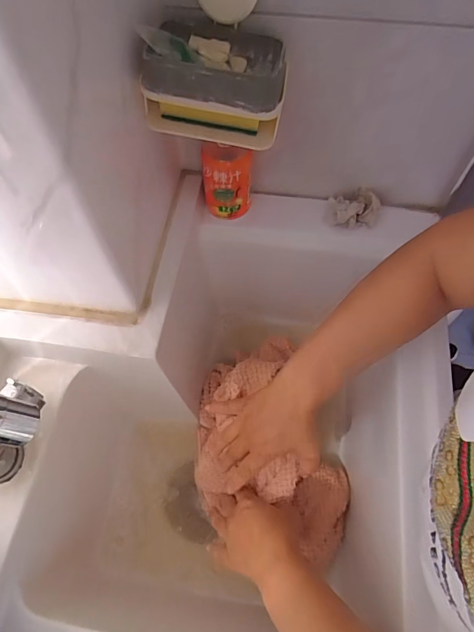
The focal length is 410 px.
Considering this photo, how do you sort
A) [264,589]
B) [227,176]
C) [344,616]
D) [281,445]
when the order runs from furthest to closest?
[227,176], [281,445], [264,589], [344,616]

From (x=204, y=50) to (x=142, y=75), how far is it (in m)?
0.066

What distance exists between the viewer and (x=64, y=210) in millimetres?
317

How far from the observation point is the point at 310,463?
0.443 meters

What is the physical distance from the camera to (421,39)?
0.372m

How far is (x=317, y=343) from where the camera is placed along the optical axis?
416mm

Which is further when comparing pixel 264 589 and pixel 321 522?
pixel 321 522

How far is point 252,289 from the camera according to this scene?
0.660 metres

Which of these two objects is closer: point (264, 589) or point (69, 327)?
point (264, 589)

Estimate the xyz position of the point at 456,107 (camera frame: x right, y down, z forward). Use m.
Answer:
(0.228, -0.217, 0.422)

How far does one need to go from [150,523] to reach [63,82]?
0.515 m

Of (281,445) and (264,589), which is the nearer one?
(264,589)

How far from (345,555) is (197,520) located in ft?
0.639

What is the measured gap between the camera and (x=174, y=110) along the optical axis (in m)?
0.383

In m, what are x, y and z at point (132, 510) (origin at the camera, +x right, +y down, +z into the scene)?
(-0.141, 0.262, 0.549)

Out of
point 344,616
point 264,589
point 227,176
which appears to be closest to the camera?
point 344,616

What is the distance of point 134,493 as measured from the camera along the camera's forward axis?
55.6 cm

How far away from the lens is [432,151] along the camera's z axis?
0.476 metres

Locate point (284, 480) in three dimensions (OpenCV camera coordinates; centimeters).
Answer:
(5.5, 19.1, 47.2)

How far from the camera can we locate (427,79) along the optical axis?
0.409m

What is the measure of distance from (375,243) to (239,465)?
32.7cm

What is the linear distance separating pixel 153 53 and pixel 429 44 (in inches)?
9.96

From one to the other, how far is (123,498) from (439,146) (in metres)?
0.594
